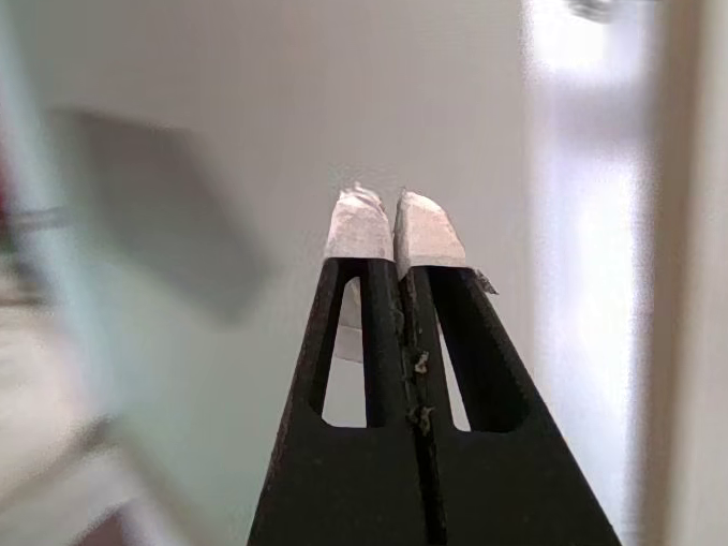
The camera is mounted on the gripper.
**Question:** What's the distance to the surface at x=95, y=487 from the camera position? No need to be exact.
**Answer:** 28 inches, roughly.

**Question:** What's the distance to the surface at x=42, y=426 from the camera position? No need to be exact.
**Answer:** 26 inches, roughly.

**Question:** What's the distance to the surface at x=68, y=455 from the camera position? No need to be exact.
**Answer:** 27 inches, roughly.

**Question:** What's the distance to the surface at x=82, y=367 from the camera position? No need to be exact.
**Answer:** 27 inches, roughly.

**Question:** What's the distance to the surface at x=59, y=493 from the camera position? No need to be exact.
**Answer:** 27 inches, roughly.

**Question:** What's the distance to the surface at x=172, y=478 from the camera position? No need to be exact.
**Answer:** 30 inches, roughly.

